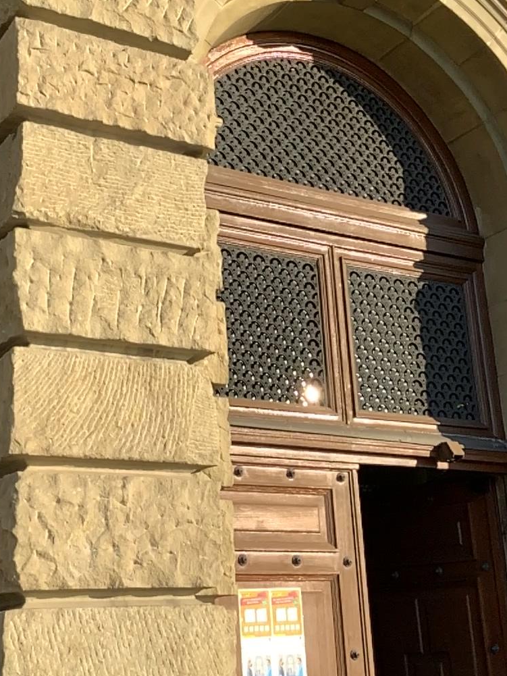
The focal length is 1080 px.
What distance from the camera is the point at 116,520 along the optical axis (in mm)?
4353

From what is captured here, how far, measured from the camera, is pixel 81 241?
4.59 meters

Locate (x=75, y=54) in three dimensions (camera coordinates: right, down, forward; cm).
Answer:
(-80, -129, 482)

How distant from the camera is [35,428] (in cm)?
427

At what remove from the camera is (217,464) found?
4.63 meters

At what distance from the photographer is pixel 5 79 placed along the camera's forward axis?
185 inches

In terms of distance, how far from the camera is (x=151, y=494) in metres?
4.47

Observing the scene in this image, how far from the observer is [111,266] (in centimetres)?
464

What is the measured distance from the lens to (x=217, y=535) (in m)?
4.52

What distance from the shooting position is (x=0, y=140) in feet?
15.4
